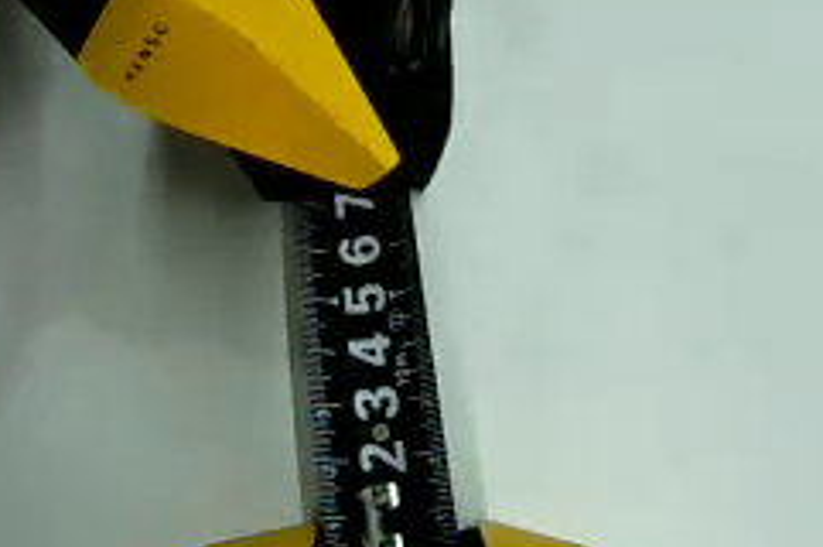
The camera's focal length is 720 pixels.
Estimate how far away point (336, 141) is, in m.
0.109
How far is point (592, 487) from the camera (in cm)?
13.0
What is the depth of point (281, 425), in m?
0.136
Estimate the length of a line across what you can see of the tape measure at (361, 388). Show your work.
Real size ≈ 2.2 cm
Endpoints: (305, 396), (434, 378)
Size in pixels = √((434 - 305)² + (396 - 378)²) = 130 px
